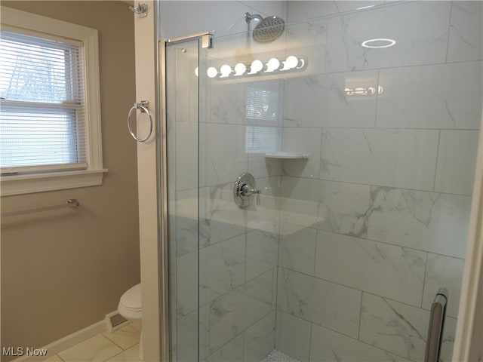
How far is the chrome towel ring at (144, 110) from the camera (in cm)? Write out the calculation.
Edge pixels: (140, 101), (140, 142)
True size ~ 18.9 cm
Size in the image = 142 - 101 = 41 px
Focal length ~ 330 px
Depth = focal length * true size / size in the image = 330 * 18.9 / 41 = 152.1 cm
